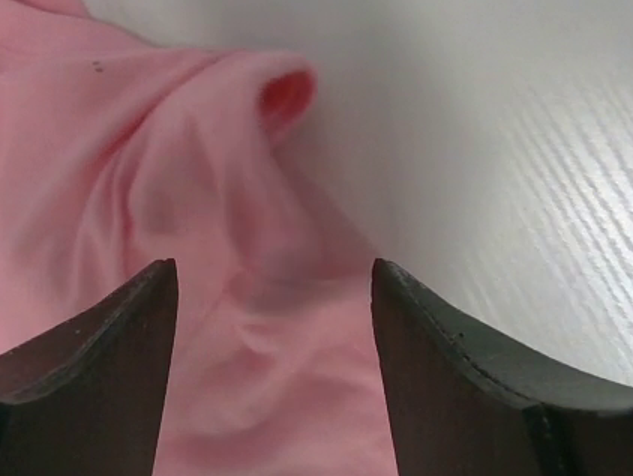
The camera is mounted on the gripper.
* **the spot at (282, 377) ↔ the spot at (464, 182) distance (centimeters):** 8.3
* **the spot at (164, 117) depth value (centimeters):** 17.9
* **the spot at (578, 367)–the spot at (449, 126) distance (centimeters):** 8.2
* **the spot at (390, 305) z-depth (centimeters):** 13.0
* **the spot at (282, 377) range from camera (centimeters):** 19.4
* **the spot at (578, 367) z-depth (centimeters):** 18.6
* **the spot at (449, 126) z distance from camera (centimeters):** 18.1
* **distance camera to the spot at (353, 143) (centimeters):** 18.8
